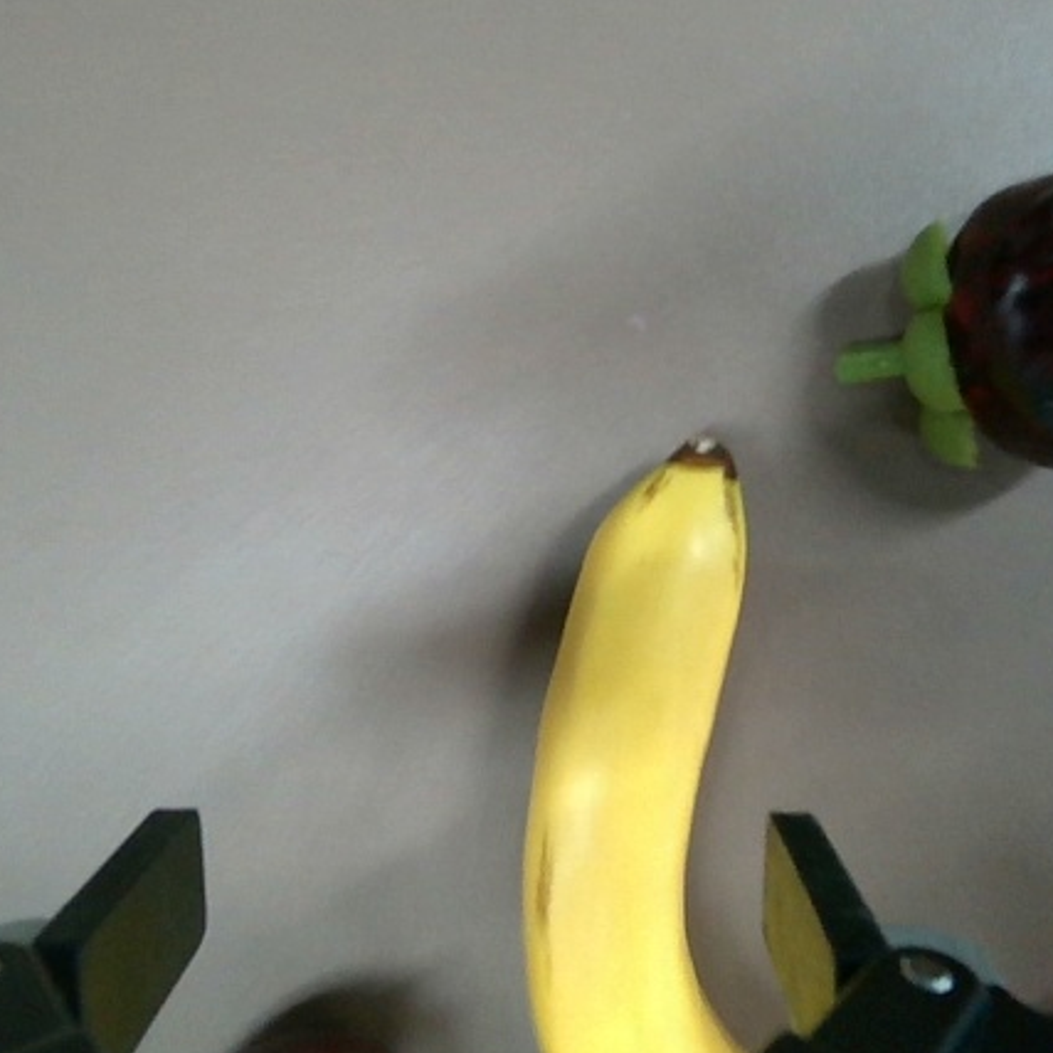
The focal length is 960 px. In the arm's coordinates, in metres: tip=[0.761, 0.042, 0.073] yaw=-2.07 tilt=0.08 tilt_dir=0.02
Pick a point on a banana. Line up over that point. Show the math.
Banana: at (625, 1014)
Spot straight below the gripper: (515, 743)
Error right in the image ≈ 0.025 m
Error up in the image ≈ -0.048 m
Image right, in the arm's axes = (cos(yaw), sin(yaw)) = (cos(-2.07), sin(-2.07)) = (-0.479, -0.878)
Image up, in the arm's axes = (-sin(yaw), cos(yaw)) = (0.878, -0.479)
Move = error right * image right + error up * image up = 0.025 * (-0.479, -0.878) + (-0.048) * (0.878, -0.479) = (-0.054, 0.001) m
Goal = tip + move = (0.761, 0.042) + (-0.054, 0.001) = (0.707, 0.043) m
Distance to move = sqrt((-0.054)^2 + 0.001^2) = 0.054 m
Lined up to begin with (within 0.02 m)? 0.054 >= 0.02, so no
